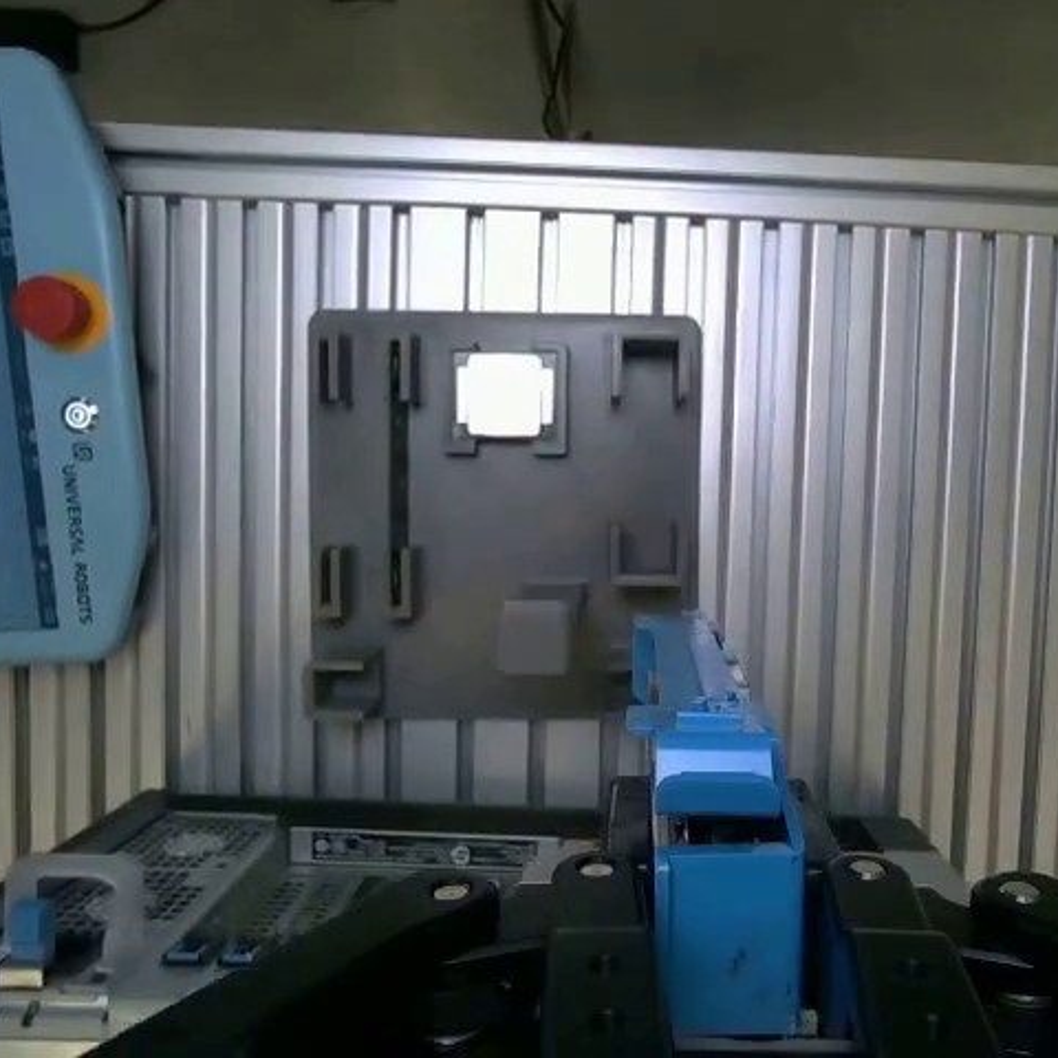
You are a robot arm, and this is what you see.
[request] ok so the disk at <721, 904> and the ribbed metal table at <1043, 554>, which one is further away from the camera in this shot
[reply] The ribbed metal table is the farther one.
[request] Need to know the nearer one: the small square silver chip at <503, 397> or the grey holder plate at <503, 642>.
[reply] The grey holder plate.
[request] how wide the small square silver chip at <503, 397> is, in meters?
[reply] That'd be about 0.049 m.
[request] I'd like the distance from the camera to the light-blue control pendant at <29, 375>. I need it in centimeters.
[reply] 41.7 cm or so.
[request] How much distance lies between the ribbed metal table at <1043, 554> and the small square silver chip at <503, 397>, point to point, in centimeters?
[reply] I get 30.7 cm.
